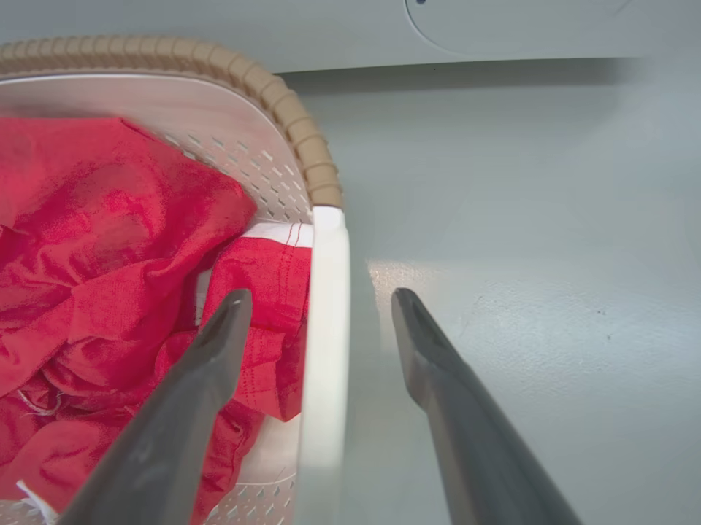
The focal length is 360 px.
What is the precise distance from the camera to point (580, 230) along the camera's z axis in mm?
217

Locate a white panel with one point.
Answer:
(522, 22)

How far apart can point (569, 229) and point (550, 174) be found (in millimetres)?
33

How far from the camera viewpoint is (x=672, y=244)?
22.1cm

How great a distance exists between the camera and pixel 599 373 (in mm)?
197

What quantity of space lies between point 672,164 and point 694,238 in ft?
0.15

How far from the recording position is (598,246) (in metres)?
0.22

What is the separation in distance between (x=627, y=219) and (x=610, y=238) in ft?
0.06

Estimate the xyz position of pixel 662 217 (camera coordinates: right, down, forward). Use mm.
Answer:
(189, -27, 224)

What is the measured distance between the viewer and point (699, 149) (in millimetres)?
229

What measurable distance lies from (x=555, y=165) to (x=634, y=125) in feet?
0.21

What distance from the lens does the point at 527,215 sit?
21.1 centimetres

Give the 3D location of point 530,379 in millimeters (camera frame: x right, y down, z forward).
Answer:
(97, 64, 194)

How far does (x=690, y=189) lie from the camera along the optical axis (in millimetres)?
226

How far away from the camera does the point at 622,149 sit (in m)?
0.23
